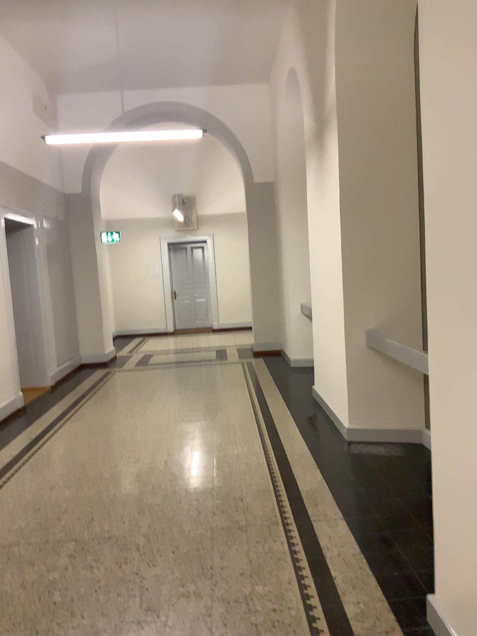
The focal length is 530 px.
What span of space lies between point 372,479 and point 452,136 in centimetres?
256

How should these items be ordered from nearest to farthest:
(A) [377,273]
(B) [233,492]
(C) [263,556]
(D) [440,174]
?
(D) [440,174] < (C) [263,556] < (B) [233,492] < (A) [377,273]

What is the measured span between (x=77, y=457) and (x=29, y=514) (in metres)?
0.87

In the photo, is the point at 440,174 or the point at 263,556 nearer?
the point at 440,174

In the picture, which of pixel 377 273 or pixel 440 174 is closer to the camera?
pixel 440 174

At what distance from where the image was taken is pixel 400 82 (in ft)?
13.7

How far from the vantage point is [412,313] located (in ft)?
14.5

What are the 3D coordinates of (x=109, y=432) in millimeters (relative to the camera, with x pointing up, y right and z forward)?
(-1095, -1157, 4773)

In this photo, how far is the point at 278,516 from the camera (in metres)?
3.22

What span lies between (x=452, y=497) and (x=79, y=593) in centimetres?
178

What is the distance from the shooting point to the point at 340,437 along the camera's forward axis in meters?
4.47

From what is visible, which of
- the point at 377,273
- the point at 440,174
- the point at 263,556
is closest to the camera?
the point at 440,174

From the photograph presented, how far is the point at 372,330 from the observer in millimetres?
4492

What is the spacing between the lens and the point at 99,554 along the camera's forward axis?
115 inches

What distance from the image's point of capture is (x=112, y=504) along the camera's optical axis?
139 inches

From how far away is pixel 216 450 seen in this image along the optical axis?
438 cm

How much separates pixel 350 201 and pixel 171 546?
2.99 m

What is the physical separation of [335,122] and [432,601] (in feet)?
12.0

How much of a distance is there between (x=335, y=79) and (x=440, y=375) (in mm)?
3253

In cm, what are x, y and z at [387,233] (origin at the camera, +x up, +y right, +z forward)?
(64, 124, 438)

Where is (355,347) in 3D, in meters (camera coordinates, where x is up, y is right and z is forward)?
(-0.32, 1.01, 4.55)

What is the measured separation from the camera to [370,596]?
2.38 m
